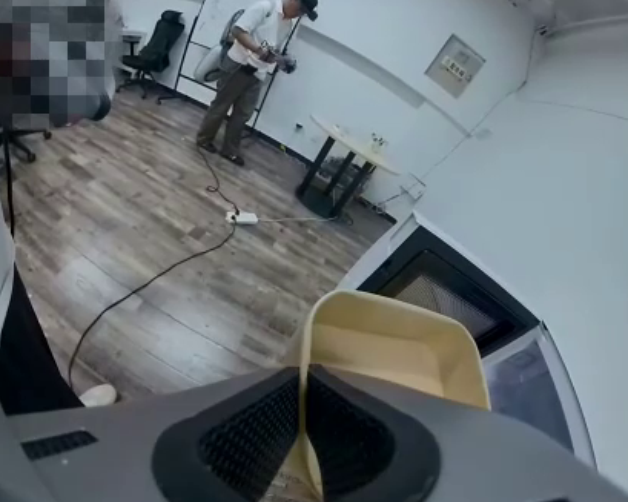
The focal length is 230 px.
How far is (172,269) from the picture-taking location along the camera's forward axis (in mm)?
1100

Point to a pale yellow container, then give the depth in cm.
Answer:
[407, 349], 16.6 cm

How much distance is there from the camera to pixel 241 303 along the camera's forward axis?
1193 mm

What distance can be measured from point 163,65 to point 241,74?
174.5 cm

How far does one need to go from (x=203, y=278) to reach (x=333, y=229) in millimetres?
1341

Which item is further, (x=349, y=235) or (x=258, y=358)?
(x=349, y=235)

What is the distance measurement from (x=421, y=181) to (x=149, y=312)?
2.935 metres

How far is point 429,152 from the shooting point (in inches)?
96.46

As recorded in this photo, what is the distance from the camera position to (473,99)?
6.526 feet

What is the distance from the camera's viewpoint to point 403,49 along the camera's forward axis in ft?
6.269

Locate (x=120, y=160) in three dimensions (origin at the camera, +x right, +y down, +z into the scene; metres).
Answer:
(-1.460, -0.692, 1.379)

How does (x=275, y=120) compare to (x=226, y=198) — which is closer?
(x=226, y=198)

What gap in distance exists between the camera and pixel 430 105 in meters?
2.162

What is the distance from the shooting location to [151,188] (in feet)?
4.514

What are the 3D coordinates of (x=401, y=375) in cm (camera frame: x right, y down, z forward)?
(6.6, 9.3, 15.7)

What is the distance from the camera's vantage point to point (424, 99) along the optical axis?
7.031ft

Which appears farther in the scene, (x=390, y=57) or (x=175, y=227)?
(x=390, y=57)

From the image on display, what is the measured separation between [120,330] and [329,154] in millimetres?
2598
